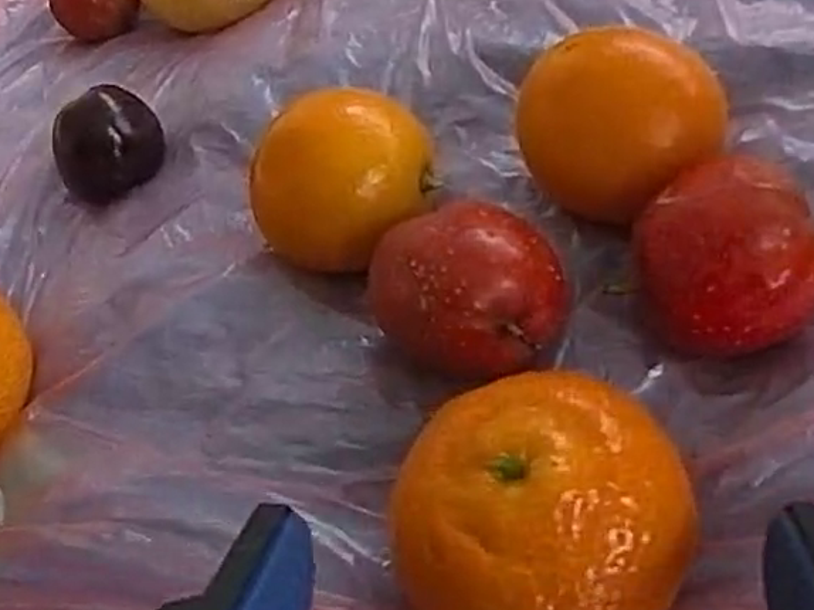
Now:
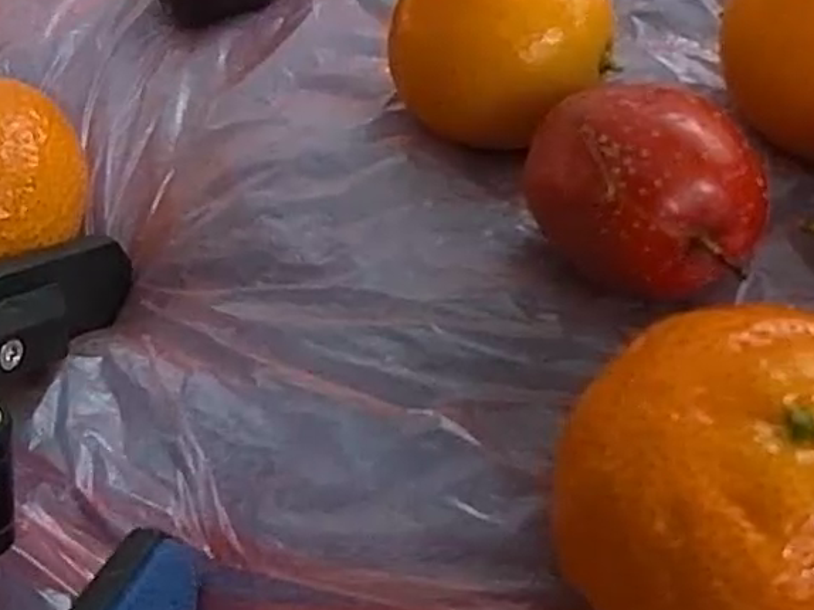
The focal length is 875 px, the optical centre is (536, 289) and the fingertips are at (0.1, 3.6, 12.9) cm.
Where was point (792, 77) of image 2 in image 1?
[578, 162]
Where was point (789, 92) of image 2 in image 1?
[579, 174]
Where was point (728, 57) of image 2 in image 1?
[526, 152]
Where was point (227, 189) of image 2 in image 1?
[143, 338]
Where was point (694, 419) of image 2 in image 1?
[437, 479]
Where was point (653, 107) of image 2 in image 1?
[451, 227]
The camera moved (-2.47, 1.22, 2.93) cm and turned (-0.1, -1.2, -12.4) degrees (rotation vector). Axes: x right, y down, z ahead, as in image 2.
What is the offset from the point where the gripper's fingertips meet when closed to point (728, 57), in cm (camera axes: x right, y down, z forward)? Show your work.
In image 1: (526, 152)
Lens distortion: small
With the camera's turn undone = (526, 152) rotated by (0.1, 1.2, 12.4) degrees = (574, 153)
Parallax in x = 574 - 728 = -154 px
Pixels from centre = 574 - 536 = 38 px
Depth = (focal length * move right - pixels from centre * move ahead) / parallax = (875 * (-2.47) - 38 * 2.93) / (-154) = (-2161.25 - 111.34) / (-154) = -2272.59 / (-154) = 14.8 cm
Right of the camera ≈ 3.4 cm
Down from the camera ≈ -4.1 cm
Offset = (right, down, depth) - fingertips = (3.4, -4.1, 14.8) - (0.1, 3.6, 12.9) = (3.3, -7.7, 1.9) cm
Between the fingers? no
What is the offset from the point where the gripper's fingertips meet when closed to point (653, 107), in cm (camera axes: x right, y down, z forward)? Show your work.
In image 1: (451, 227)
Lens distortion: small
With the camera's turn undone = (451, 227) rotated by (0.1, 1.2, 12.4) degrees = (485, 211)
Parallax in x = 485 - 653 = -168 px
Pixels from centre = 485 - 536 = -51 px
Depth = (focal length * move right - pixels from centre * move ahead) / parallax = (875 * (-2.47) - (-51) * 2.93) / (-168) = (-2161.25 - (-149.43)) / (-168) = -2011.82 / (-168) = 12.0 cm
Right of the camera = (x - centre x) * depth / focal length = (653 - 536) * 12.0 / 875 = 1.6 cm
Down from the camera = (y - centre y) * depth / focal length = (107 - 289) * 12.0 / 875 = -2.5 cm
Offset = (right, down, depth) - fingertips = (1.6, -2.5, 12.0) - (0.1, 3.6, 12.9) = (1.5, -6.1, -0.9) cm
Between the fingers? no
